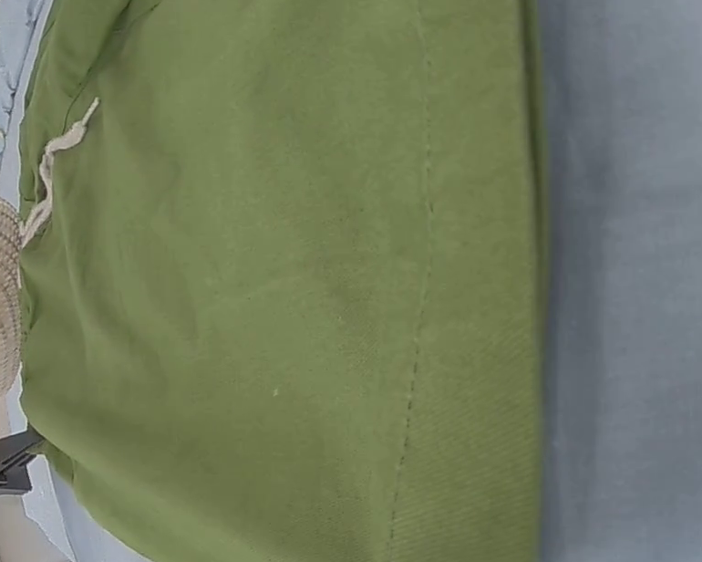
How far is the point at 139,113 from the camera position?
0.205 m

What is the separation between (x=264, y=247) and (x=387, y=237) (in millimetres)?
43

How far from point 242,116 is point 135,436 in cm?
13.3

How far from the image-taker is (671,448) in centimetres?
5.9

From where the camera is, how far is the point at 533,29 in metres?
0.085

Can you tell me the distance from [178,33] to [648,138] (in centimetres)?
18.5

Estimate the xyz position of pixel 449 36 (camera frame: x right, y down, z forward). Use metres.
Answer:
(0.018, -0.049, 0.091)

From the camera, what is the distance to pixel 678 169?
60 millimetres

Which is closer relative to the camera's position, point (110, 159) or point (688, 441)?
point (688, 441)

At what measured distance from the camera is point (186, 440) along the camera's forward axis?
162mm

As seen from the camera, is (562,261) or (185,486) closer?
(562,261)

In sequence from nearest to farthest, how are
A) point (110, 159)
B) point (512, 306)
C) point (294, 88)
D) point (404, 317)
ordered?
point (512, 306) < point (404, 317) < point (294, 88) < point (110, 159)

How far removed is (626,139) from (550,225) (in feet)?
0.068

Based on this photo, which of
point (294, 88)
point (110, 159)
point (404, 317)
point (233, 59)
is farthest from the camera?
point (110, 159)

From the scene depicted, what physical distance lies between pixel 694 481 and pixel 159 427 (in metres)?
0.179

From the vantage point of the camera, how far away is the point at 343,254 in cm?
11.3

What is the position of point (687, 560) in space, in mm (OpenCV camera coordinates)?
(52, 42, 53)

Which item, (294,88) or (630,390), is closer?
(630,390)

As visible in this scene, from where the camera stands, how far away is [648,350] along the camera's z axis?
2.52 inches

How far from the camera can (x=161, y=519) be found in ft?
0.566

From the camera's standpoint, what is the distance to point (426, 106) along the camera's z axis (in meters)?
0.095

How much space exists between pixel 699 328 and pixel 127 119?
23.1cm

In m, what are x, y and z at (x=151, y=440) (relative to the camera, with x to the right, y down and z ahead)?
(-0.081, 0.060, 0.177)
